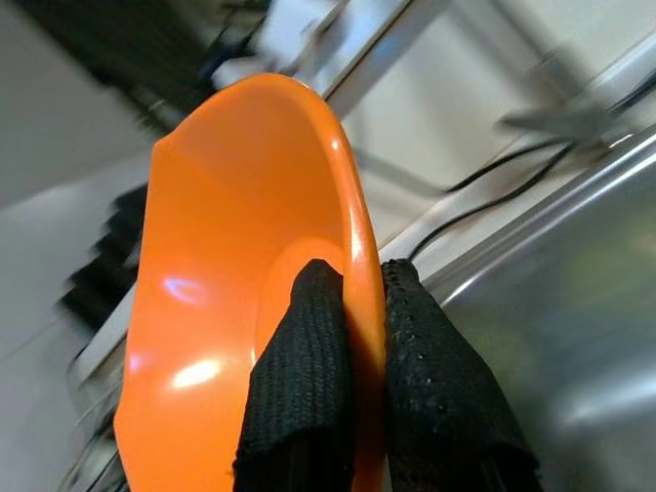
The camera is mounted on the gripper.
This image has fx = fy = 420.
**Which is closest to the camera between the spot at (472, 227) and the spot at (170, 449)? Answer in a sentence.**
I'd say the spot at (170, 449).

**Is the spot at (584, 126) nearer to the camera than the spot at (178, 157), or the other way round? Tell me briefly.**
Should be the spot at (178, 157).

**Could you work out the distance between the spot at (584, 126) and the spot at (616, 407)? Tell me briefly.**
Straight line: 230 millimetres.

**What depth does the camera see the spot at (603, 25) at? Tell me briefly.**
Approximately 334 millimetres.

**Range to the spot at (616, 407)? Tell me briefly.**
Depth: 331 millimetres.

